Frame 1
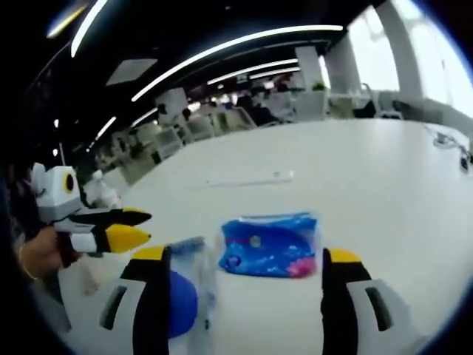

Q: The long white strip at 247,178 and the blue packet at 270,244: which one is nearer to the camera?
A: Pretty sure it's the blue packet.
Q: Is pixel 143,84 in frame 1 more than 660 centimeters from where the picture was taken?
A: No
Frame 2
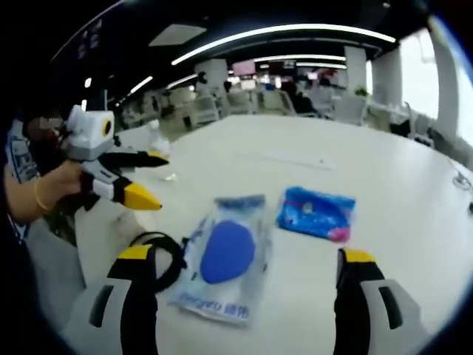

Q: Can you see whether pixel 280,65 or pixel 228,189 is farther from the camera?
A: Pixel 280,65 is more distant.
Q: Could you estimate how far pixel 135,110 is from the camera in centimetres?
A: It's 423.3 centimeters away.
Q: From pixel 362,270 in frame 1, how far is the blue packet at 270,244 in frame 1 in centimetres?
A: Roughly 14.3 centimeters.
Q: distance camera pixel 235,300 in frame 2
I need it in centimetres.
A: Close to 14.6 centimeters.
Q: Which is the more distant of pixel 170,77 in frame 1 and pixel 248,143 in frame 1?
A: Pixel 170,77 in frame 1 is farther.
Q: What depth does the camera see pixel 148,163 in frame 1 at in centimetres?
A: Its depth is about 437.4 centimeters.
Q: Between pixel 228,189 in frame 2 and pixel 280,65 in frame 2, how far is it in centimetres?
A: Approximately 331.3 centimeters.
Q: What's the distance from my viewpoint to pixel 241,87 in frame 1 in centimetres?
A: Pixel 241,87 in frame 1 sits about 287.1 centimeters away.
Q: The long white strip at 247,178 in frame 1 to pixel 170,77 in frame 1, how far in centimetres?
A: I'd say 558.9 centimeters.
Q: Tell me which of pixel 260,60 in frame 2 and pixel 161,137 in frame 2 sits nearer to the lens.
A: Pixel 161,137 in frame 2 sits closer.
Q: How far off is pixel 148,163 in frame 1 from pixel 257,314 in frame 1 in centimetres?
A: Approximately 527.5 centimeters.
